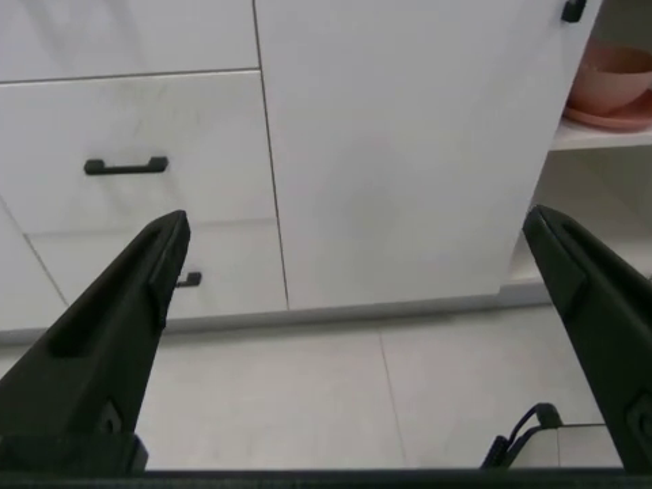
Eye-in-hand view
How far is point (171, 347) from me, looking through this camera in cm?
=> 84.4
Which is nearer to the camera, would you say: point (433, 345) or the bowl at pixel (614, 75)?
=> bowl at pixel (614, 75)
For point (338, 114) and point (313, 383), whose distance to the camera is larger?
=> point (313, 383)
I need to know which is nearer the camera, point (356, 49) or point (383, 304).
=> point (356, 49)
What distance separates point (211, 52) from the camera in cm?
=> 50.0
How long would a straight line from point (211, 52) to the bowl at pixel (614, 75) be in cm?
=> 54.1
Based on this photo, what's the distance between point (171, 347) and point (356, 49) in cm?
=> 62.3
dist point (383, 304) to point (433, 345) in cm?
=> 12.1
